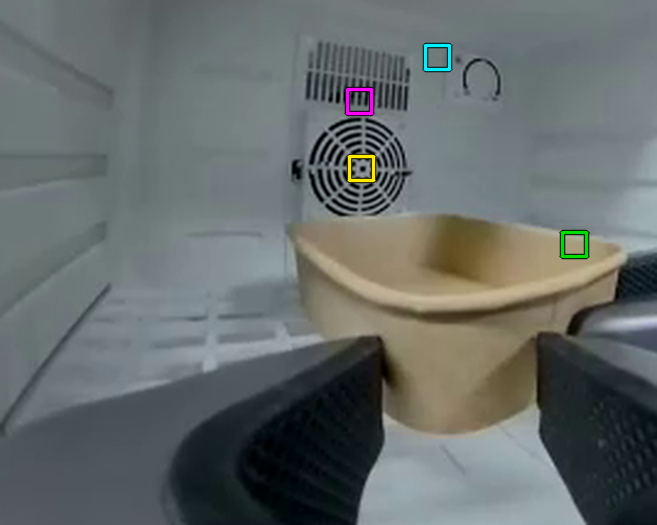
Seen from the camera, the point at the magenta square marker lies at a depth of 28.3 cm.
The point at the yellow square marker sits 28.8 cm from the camera.
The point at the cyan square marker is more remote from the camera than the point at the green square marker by 15.9 cm.
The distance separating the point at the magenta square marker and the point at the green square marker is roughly 21.4 cm.
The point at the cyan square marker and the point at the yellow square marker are 12.7 cm apart.
